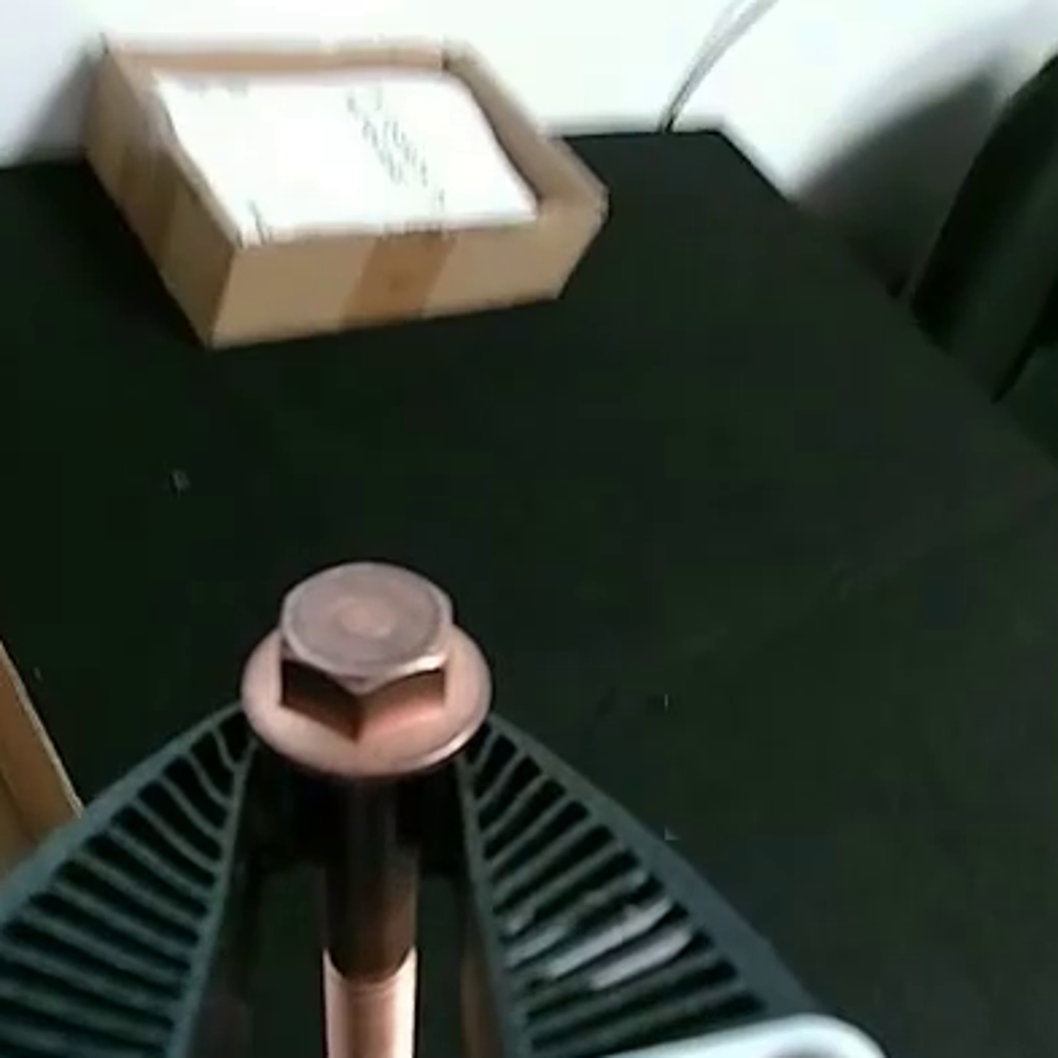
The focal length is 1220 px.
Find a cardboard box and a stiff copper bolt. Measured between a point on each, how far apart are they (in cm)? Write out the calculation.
Cardboard box: pixel (340, 281), depth ≈ 43.8 cm
Stiff copper bolt: pixel (370, 687), depth ≈ 10.7 cm
Difference in the image plane ≈ 10.6 cm
Depth difference = 43.8 - 10.7 = 33.1 cm
Straight-line distance = √(difference in the image plane² + depth difference²) = √(10.6² + 33.1²) = 34.8 cm
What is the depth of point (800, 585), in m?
0.481
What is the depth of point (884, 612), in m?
0.490
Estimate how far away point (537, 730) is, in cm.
38.5
